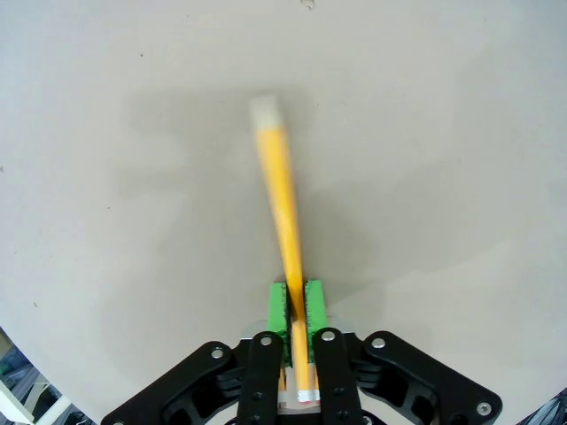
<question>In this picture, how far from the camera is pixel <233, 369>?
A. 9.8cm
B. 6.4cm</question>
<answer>A.</answer>
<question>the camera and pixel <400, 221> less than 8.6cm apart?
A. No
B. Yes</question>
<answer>A.</answer>
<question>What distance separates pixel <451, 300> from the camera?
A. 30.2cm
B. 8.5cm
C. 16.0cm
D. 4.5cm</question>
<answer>C.</answer>
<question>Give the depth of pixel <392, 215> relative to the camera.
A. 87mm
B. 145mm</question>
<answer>B.</answer>
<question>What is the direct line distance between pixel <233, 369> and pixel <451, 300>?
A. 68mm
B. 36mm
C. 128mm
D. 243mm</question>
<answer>C.</answer>
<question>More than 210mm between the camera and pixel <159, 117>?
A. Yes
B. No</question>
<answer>B.</answer>
